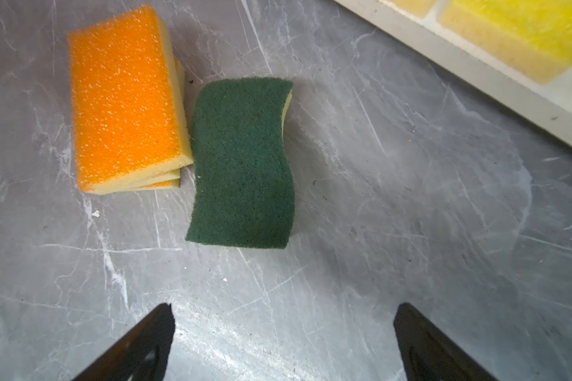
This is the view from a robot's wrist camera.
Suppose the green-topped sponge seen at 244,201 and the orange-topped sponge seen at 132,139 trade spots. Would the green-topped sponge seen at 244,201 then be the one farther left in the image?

yes

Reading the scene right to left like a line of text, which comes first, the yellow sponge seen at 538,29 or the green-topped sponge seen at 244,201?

the yellow sponge

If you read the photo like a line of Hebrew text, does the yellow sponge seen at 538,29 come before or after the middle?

before

